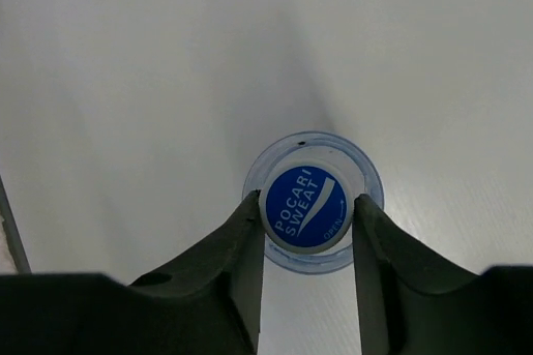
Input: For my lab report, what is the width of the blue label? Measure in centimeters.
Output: 2.6
